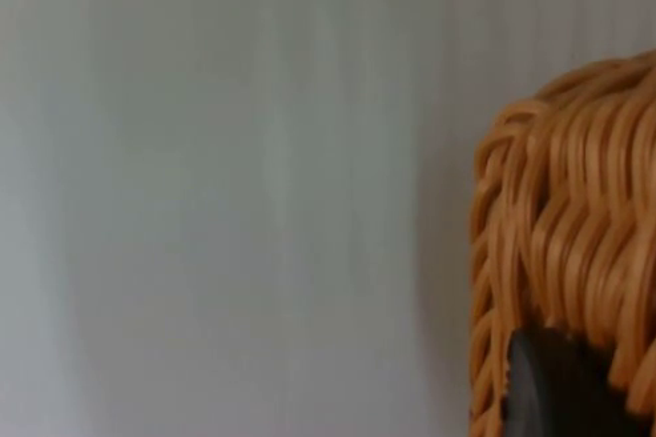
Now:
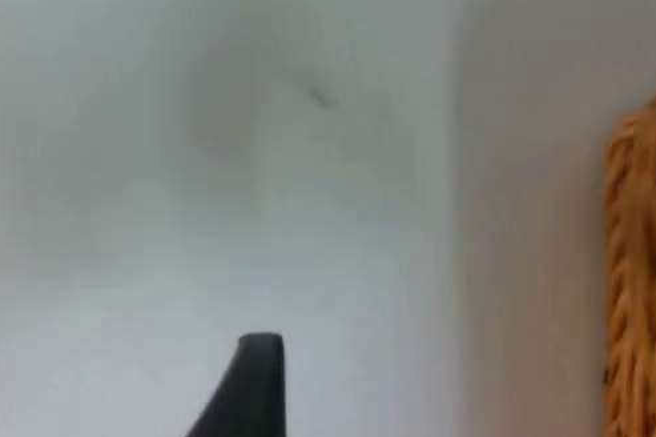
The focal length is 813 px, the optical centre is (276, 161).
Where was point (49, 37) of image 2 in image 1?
out of view
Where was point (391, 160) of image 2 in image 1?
out of view
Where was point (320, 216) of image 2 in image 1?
out of view
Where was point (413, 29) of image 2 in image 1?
out of view
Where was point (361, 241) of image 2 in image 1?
out of view
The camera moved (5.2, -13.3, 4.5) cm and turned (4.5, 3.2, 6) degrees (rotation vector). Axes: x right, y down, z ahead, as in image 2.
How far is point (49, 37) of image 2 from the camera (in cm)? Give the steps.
Match in image 1: out of view, so can't triangulate
Depth ≈ 14.6 cm
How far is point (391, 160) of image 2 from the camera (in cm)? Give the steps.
Match in image 1: out of view, so can't triangulate
Depth ≈ 18.7 cm
